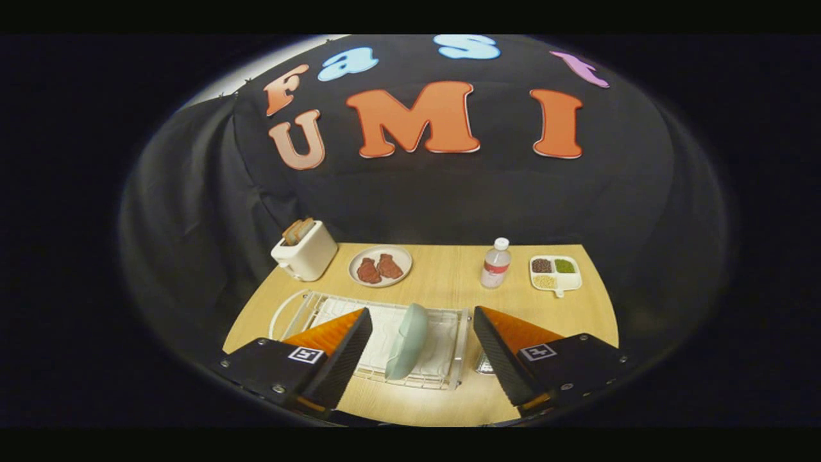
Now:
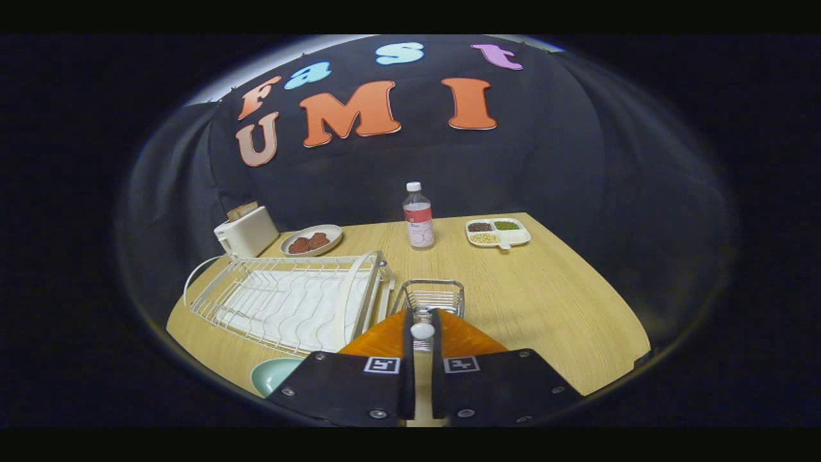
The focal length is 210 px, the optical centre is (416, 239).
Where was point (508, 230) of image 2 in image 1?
[565, 273]
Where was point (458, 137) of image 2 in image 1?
[538, 164]
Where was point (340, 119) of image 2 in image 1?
[405, 127]
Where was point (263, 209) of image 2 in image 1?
[320, 225]
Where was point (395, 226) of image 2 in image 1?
[462, 253]
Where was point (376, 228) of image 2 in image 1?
[443, 252]
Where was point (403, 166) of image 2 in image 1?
[475, 190]
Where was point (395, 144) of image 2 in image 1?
[469, 165]
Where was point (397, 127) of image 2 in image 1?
[476, 146]
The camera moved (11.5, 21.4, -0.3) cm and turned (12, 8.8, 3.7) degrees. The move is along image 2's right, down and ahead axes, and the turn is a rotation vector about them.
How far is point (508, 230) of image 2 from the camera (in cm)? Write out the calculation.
In image 1: (565, 273)
Lens distortion: too large to triangulate
Depth ~ 51.3 cm
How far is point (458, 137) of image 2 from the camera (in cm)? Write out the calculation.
In image 1: (538, 164)
Lens distortion: too large to triangulate
Depth ~ 56.1 cm
